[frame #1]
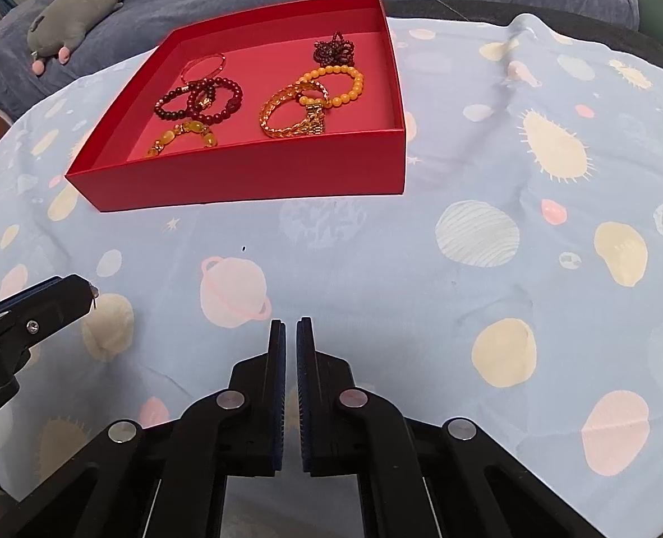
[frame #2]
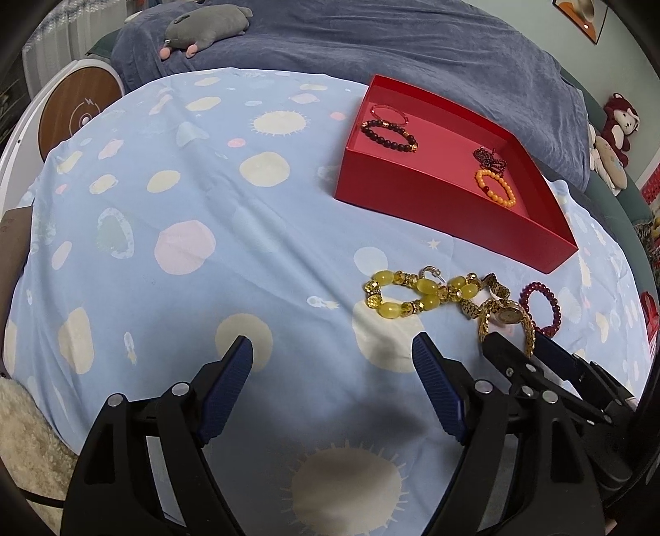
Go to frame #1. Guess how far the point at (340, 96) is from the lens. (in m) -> roughly 0.249 m
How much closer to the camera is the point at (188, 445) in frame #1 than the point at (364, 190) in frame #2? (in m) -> 0.118 m
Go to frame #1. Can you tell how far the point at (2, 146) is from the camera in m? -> roughly 0.388 m
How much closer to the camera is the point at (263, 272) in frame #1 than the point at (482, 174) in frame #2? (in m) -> 0.071 m
